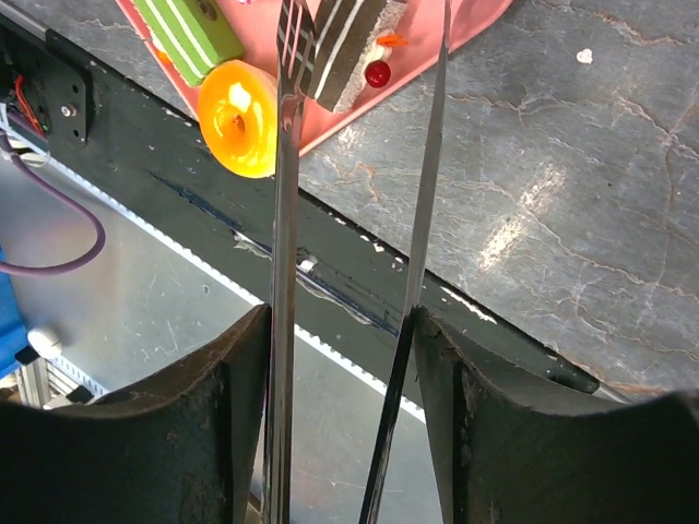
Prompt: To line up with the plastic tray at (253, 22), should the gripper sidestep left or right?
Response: Left

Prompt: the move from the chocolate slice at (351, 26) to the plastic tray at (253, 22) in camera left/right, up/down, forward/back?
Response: 5.9 cm to the left, then 2.9 cm up, then 4.6 cm forward

